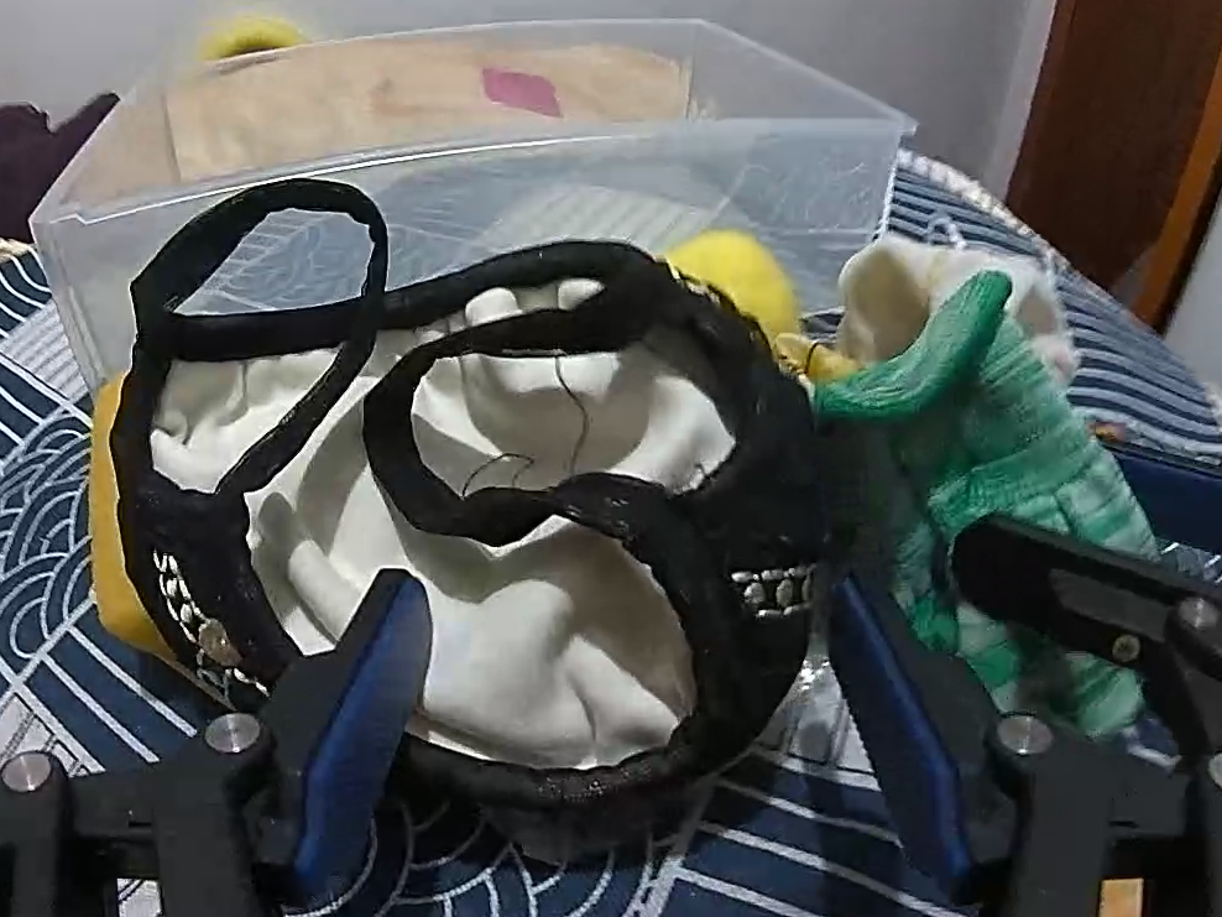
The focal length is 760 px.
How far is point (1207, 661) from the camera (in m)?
0.077
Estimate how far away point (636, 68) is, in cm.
33.9
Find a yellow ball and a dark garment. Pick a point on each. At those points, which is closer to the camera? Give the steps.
Yellow ball: at (724, 258), depth ≈ 19.2 cm
Dark garment: at (1, 157), depth ≈ 53.4 cm
Compare the depths: 19.2 < 53.4
Closer to the camera: yellow ball
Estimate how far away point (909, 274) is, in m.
0.160
